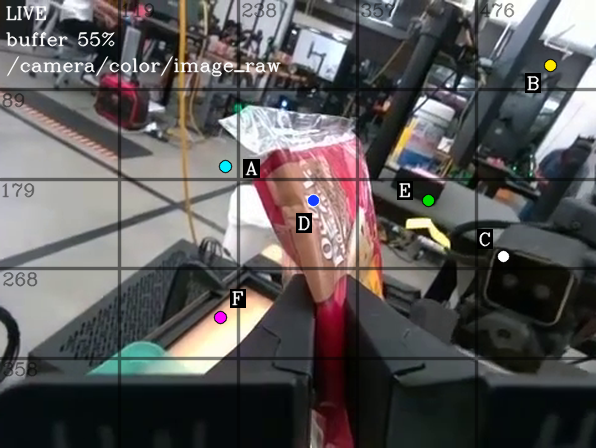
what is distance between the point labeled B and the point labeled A 3.54 metres
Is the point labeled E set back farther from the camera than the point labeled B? no
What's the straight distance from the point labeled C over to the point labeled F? 0.37 metres
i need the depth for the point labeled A 3.80 metres
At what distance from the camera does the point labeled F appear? 0.53 metres
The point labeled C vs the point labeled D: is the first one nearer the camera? no
